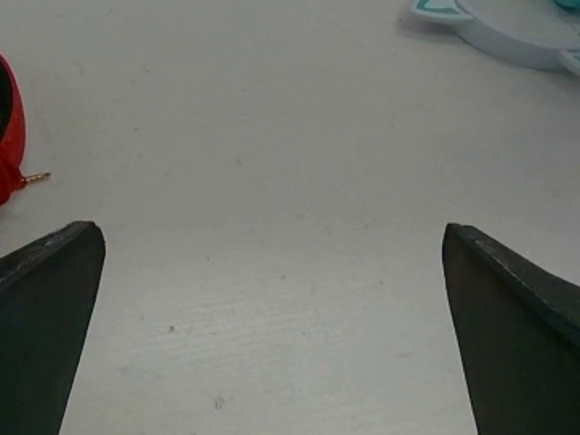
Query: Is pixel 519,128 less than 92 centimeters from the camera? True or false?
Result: true
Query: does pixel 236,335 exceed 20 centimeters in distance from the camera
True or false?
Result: true
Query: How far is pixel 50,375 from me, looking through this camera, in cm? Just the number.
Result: 12.4
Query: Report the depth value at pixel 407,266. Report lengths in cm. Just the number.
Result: 37.7
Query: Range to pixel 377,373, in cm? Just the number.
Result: 33.6
